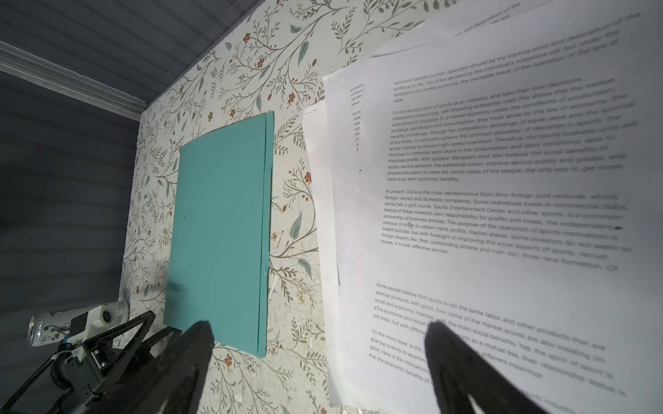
Is `depth(the page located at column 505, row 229) - depth(the folder)` negative or positive?
a. positive
b. negative
b. negative
For a viewer looking at a mirror reflection of this photo, which item sits on the left-hand side, the page or the folder?
a. the folder
b. the page
b. the page
Starting from the centre of the picture, which direction leads away from the page, left or right?
a. left
b. right
a. left
Seen from the camera, to align the gripper with the folder, should I move the folder right or left?
a. left
b. right
b. right
Would the page need a longer hook than the folder to pull it in to the camera?
a. yes
b. no
b. no
